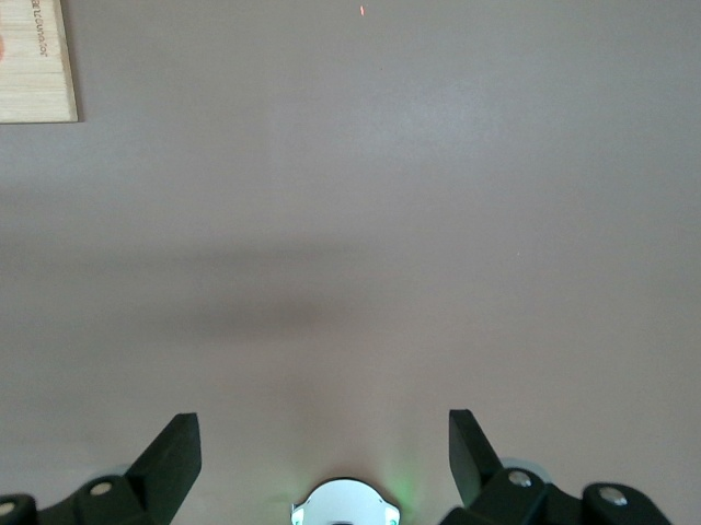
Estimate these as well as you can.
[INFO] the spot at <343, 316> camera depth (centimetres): 67.1
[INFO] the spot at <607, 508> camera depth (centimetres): 9.2
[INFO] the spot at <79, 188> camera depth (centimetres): 64.0
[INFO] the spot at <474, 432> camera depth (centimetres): 12.9
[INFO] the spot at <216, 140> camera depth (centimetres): 62.0
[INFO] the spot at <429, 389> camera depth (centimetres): 69.3
